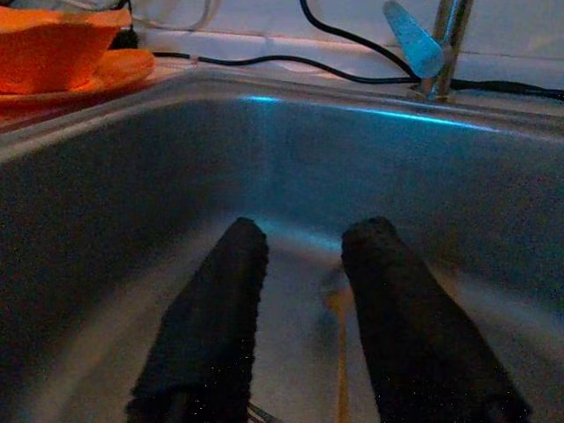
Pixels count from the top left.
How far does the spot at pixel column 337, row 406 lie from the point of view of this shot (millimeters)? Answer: 278
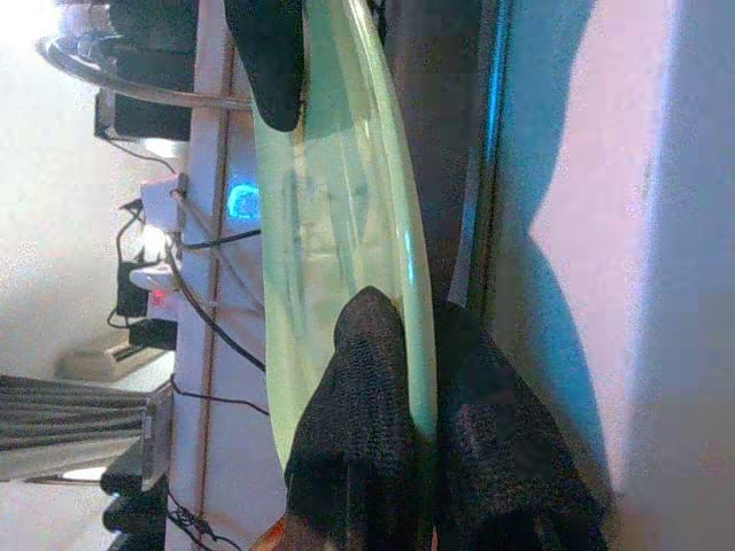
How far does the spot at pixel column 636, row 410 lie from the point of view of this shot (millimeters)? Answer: 79
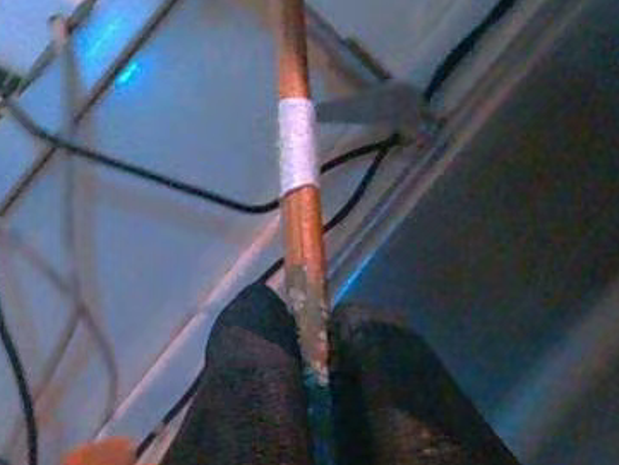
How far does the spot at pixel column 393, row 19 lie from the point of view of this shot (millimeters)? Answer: 551
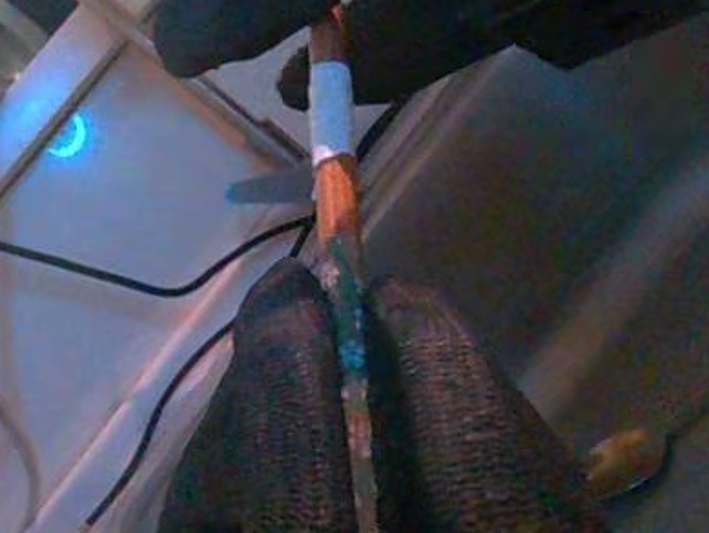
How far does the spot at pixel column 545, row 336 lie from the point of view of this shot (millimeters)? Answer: 531
